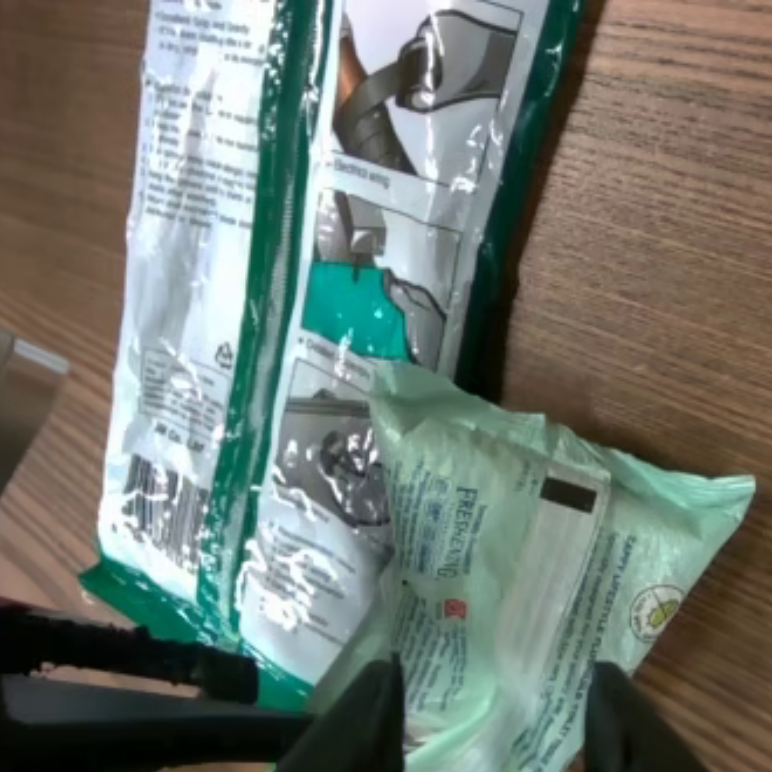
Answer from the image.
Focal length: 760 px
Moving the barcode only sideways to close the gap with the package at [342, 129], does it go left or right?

right

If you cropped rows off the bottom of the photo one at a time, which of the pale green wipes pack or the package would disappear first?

the pale green wipes pack

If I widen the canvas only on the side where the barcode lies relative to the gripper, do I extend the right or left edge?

left

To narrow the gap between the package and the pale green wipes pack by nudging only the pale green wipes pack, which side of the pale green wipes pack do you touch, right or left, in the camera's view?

right

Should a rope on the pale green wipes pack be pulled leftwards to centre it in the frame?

yes

